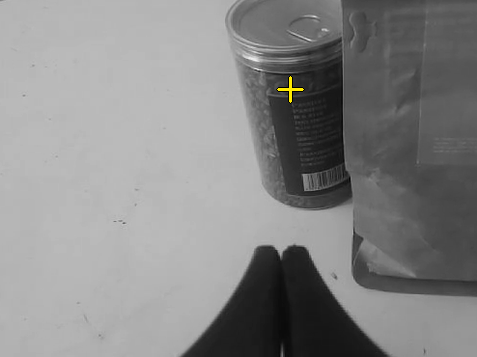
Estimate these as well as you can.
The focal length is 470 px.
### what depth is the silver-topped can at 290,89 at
Around 23.9 cm.

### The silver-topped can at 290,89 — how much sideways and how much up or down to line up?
Right 0.7 cm / up 1.9 cm.

